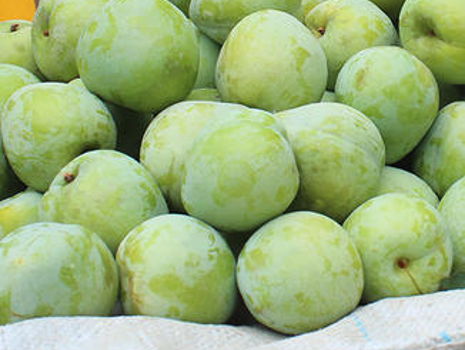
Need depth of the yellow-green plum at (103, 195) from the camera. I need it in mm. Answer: 525 millimeters
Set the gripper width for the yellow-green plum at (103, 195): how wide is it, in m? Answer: 0.051 meters
